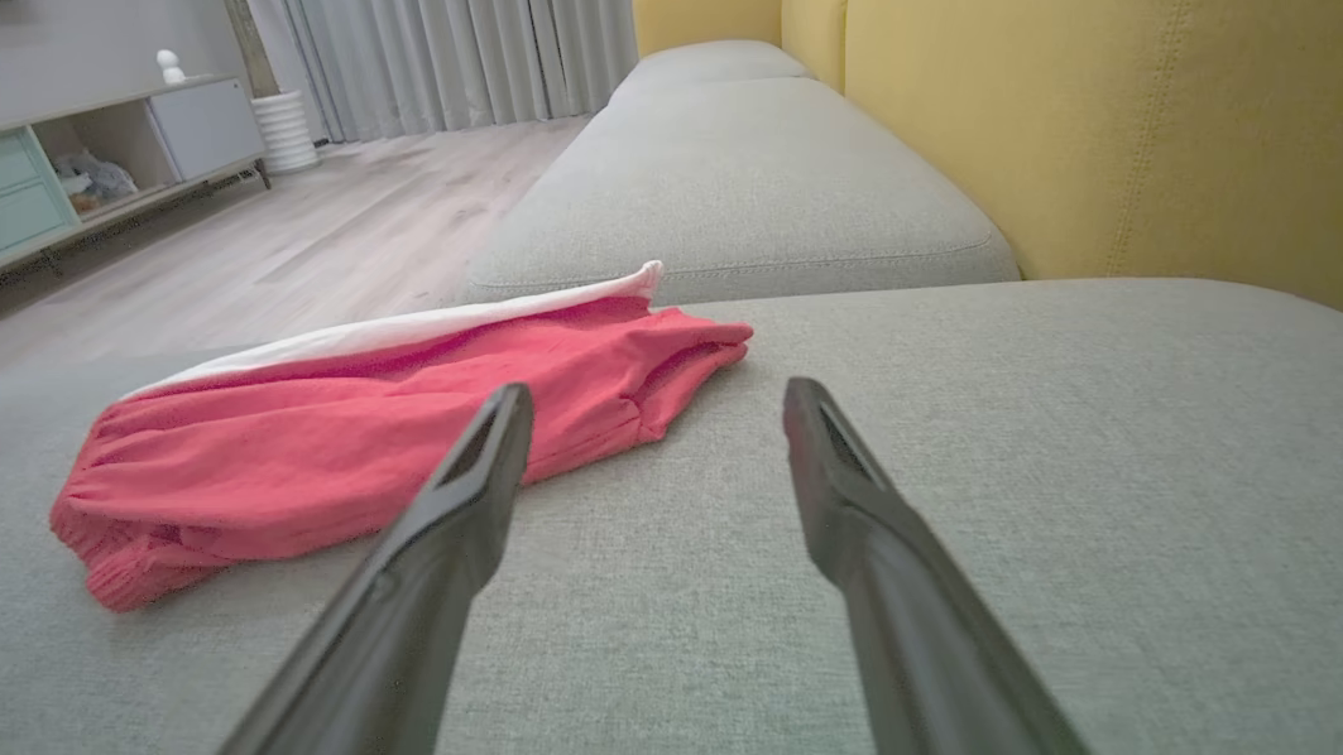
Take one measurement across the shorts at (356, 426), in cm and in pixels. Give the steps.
Physical size ≈ 28.6 cm
Edges: (50, 523), (700, 318)
Apparent size = √((700 − 50)² + (523 − 318)²) = 682 px
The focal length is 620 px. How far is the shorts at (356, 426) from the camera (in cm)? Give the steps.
Depth = focal length × physical size ÷ apparent size = 620 × 28.6 ÷ 682 = 26.0 cm
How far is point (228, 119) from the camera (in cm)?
253.7
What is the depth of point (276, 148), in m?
2.97
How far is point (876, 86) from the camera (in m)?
1.16
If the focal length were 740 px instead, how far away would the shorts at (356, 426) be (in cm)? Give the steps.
Depth = focal length × physical size ÷ apparent size = 740 × 28.6 ÷ 682 = 31.0 cm
